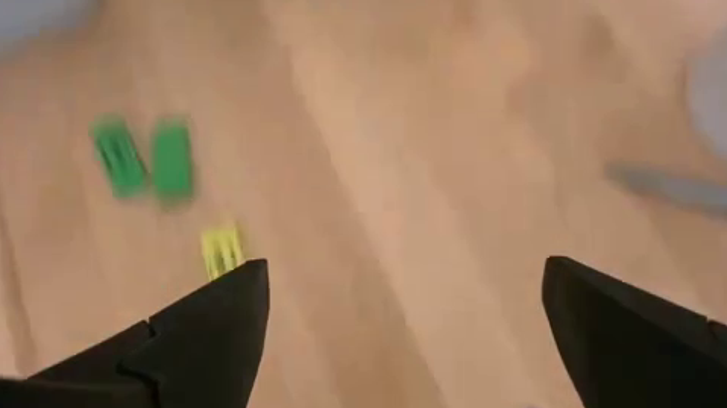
### i need the depth for the yellow eraser @ column 222, row 247
Give it in cm.
26.8 cm

### Tell me the distance from the viewpoint to pixel column 624, row 243. Give it in cm.
26.2 cm

### what is distance between pixel column 276, row 117 and the yellow eraser @ column 222, row 247
Give it in cm.
8.4 cm

### Using depth, how far is pixel column 624, row 243 from pixel column 453, row 103? Give it in cm.
12.1 cm

### how far is pixel column 343, row 134 from pixel column 243, row 199 in real life
Give it in cm.
6.9 cm

### At what distance from the camera does pixel column 343, row 134 appear? Give it in cm.
28.8 cm

### Are the camera and pixel column 243, row 199 separated by more than 10 cm? Answer yes or no.
yes

